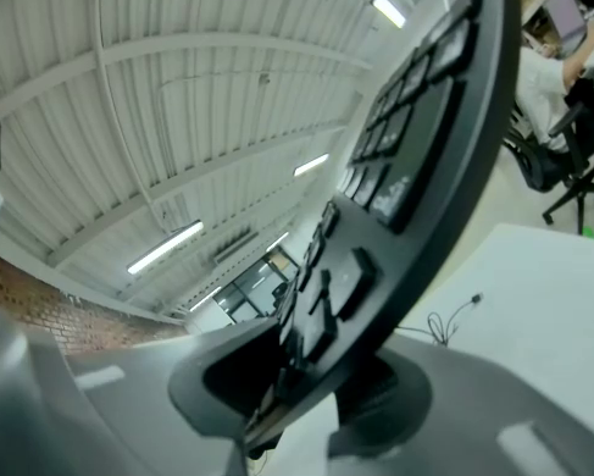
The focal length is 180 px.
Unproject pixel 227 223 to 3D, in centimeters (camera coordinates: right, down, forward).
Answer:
(-147.0, -29.4, 375.9)

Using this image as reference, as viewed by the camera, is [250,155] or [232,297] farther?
[232,297]

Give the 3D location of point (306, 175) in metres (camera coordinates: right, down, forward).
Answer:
(0.269, -1.757, 4.971)

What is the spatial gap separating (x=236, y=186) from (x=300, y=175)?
7.278 feet

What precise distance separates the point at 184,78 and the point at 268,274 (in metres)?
4.605

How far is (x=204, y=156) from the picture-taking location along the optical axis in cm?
208.3

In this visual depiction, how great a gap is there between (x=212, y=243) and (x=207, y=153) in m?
2.235

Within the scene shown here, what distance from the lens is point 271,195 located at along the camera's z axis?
14.347 ft

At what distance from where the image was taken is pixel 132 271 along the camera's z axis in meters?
1.824

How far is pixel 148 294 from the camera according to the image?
309.5cm

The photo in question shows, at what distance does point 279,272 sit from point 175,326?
10.297ft

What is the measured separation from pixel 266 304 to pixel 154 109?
15.108 feet

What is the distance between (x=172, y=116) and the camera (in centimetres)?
137.6

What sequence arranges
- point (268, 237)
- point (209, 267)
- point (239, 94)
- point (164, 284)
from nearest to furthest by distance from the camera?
point (239, 94) < point (164, 284) < point (209, 267) < point (268, 237)

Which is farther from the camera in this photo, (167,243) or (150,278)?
(150,278)

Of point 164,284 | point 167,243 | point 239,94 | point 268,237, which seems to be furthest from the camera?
point 268,237

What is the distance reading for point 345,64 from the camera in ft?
7.747

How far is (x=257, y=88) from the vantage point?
181.6 centimetres

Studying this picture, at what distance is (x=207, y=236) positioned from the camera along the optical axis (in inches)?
137.37

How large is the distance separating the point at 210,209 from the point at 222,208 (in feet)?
0.966

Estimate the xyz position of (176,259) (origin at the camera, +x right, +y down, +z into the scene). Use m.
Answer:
(-2.220, 0.400, 3.049)

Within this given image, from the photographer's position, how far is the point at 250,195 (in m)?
3.740

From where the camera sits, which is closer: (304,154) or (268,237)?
(304,154)
